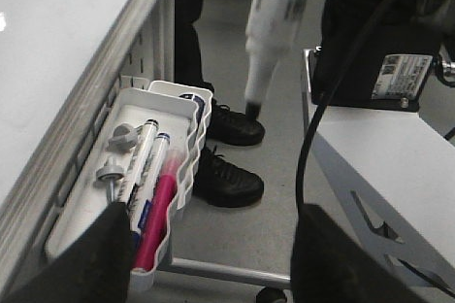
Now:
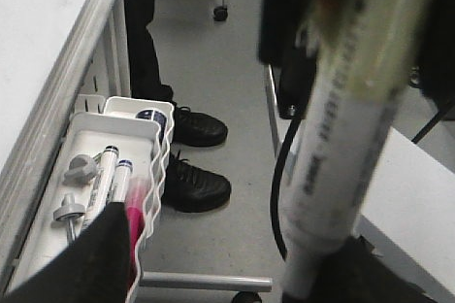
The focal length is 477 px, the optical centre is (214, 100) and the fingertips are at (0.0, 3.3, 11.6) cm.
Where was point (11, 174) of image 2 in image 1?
[67, 113]
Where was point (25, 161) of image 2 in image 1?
[80, 105]
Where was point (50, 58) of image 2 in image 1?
[107, 23]
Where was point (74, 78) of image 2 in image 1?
[125, 41]
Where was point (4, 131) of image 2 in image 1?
[64, 77]
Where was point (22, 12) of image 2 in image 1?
out of view
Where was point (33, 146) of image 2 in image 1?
[87, 94]
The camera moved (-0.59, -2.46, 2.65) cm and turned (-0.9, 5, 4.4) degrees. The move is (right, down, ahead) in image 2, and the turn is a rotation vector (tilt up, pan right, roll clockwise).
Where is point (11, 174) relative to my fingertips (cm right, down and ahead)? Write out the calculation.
Same point in image 1: (67, 113)
Lens distortion: small
With the camera's turn undone = (67, 113) rotated by (0.9, -5, -4.4) degrees = (21, 119)
Disparity in y = 119 - 174 = -55 px
Pixels from centre = 119 - 100 = 19 px
Depth = (focal length * move down - pixels from centre * move ahead) / disparity = (477 * (-2.46) - 19 * 2.65) / (-55) = (-1173.42 - 50.35) / (-55) = -1223.77 / (-55) = 22.3 cm
Right of the camera = (x - centre x) * depth / focal length = (11 - 214) * 22.3 / 477 = -9.5 cm
Down from the camera = (y - centre y) * depth / focal length = (174 - 100) * 22.3 / 477 = 3.5 cm
Offset = (right, down, depth) - fingertips = (-9.5, 3.5, 22.3) - (0.0, 3.3, 11.6) = (-9.5, 0.2, 10.7) cm
Between the fingers? no
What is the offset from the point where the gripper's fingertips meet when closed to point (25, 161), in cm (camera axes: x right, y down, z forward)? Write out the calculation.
Same point in image 1: (80, 105)
Lens distortion: small
With the camera's turn undone = (80, 105) rotated by (0.9, -5, -4.4) degrees = (34, 110)
Disparity in y = 110 - 161 = -51 px
Pixels from centre = 110 - 100 = 10 px
Depth = (focal length * move down - pixels from centre * move ahead) / disparity = (477 * (-2.46) - 10 * 2.65) / (-51) = (-1173.42 - 26.5) / (-51) = -1199.92 / (-51) = 23.5 cm
Right of the camera = (x - centre x) * depth / focal length = (25 - 214) * 23.5 / 477 = -9.3 cm
Down from the camera = (y - centre y) * depth / focal length = (161 - 100) * 23.5 / 477 = 3.0 cm
Offset = (right, down, depth) - fingertips = (-9.3, 3.0, 23.5) - (0.0, 3.3, 11.6) = (-9.3, -0.3, 11.9) cm
Between the fingers? no
